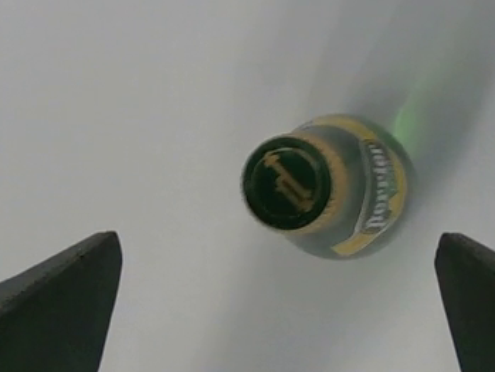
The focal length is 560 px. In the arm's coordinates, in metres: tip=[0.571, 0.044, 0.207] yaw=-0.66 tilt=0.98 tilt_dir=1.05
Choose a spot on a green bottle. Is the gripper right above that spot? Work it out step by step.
Green bottle: at (329, 183)
Spot straight below the gripper: (277, 241)
Error right in the picture ≈ 0.014 m
Error up in the picture ≈ 0.016 m
Picture right, in the arm's axes = (cos(yaw), sin(yaw)) = (cos(-0.66), sin(-0.66)) = (0.790, -0.613)
Picture up, in the arm's axes = (-sin(yaw), cos(yaw)) = (0.613, 0.790)
Move = error right × picture right + error up × picture up = 0.014 × (0.790, -0.613) + 0.016 × (0.613, 0.790) = (0.021, 0.004) m
New position = tip + move = (0.571, 0.044) + (0.021, 0.004) = (0.592, 0.048) m
Length of the move = √(0.021² + 0.004²) = 0.021 m
Lined up (within 0.02 m)? 0.021 ≥ 0.02, so no
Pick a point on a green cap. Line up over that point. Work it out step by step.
Green cap: at (285, 172)
Spot straight below the gripper: (277, 241)
Error right in the picture ≈ 0.002 m
Error up in the picture ≈ 0.018 m
Picture right, in the arm's axes = (cos(yaw), sin(yaw)) = (cos(-0.66), sin(-0.66)) = (0.790, -0.613)
Picture up, in the arm's axes = (-sin(yaw), cos(yaw)) = (0.613, 0.790)
Move = error right × picture right + error up × picture up = 0.002 × (0.790, -0.613) + 0.018 × (0.613, 0.790) = (0.013, 0.013) m
New position = tip + move = (0.571, 0.044) + (0.013, 0.013) = (0.584, 0.057) m
Length of the move = √(0.013² + 0.013²) = 0.018 m
Lined up already (within 0.02 m)? 0.018 < 0.02, so yes
